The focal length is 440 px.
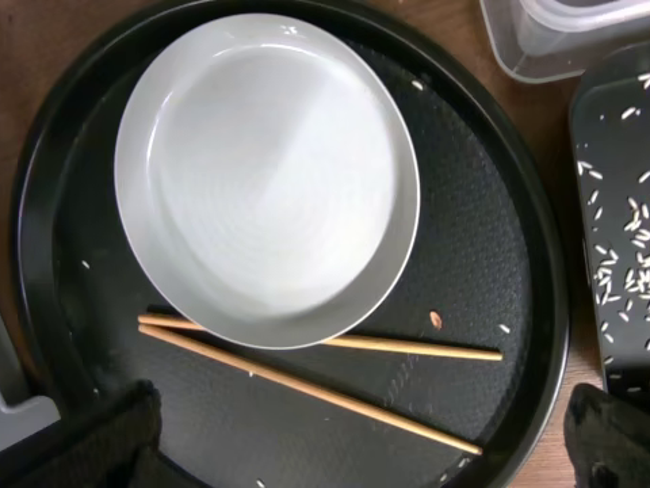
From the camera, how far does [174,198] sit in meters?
0.291

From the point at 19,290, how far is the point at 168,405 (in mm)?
135

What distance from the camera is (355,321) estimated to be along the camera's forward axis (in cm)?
25.8

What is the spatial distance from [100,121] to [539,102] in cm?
27.0

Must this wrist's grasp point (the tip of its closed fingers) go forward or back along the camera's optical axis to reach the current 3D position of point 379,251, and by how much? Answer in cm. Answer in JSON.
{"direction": "forward", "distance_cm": 15.9}

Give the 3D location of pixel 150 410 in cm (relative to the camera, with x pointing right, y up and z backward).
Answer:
(-3.6, -3.5, -9.6)

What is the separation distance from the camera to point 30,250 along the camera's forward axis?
1.076 ft

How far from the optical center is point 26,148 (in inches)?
12.08

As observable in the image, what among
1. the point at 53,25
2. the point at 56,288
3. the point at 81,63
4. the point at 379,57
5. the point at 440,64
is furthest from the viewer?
the point at 56,288

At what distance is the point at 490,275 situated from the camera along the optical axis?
9.36 inches

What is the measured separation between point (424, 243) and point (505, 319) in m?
0.062

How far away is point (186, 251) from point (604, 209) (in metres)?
0.249

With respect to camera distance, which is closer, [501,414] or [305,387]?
[501,414]

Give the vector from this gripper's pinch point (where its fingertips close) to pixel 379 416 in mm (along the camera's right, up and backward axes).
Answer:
(28, -75, -182)

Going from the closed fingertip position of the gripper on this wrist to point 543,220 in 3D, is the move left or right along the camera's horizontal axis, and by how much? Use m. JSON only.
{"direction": "right", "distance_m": 0.100}

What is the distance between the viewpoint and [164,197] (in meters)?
0.293

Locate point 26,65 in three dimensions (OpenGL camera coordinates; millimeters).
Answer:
(-203, 122, -315)

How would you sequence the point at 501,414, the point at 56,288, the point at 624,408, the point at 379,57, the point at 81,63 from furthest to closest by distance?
the point at 56,288
the point at 81,63
the point at 501,414
the point at 379,57
the point at 624,408

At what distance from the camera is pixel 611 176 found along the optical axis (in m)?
0.210

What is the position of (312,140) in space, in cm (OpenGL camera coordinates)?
(-0.7, 6.0, -25.4)

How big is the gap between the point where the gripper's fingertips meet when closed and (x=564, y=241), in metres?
0.165

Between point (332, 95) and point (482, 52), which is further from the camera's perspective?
point (332, 95)

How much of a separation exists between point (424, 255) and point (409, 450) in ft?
0.418

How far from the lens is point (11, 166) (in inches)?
13.21

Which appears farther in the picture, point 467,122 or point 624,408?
point 467,122

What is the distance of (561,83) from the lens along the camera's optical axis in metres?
0.210

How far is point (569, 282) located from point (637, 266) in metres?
0.038
